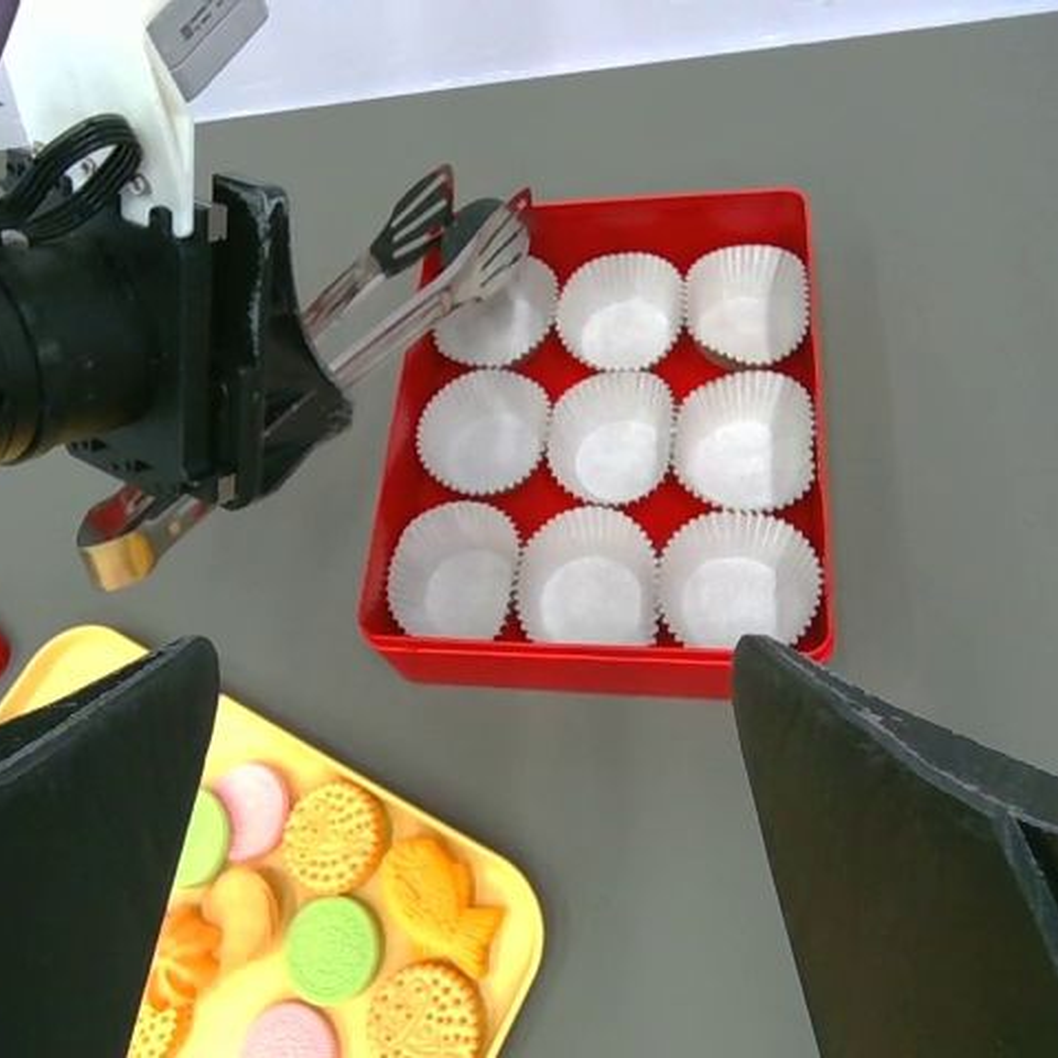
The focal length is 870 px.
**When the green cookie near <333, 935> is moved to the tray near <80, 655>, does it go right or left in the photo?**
Left

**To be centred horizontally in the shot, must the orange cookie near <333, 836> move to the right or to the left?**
Right

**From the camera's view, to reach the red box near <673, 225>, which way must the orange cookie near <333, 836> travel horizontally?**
Right

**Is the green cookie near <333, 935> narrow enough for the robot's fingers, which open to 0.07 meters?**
Yes

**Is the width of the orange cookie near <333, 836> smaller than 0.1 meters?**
Yes

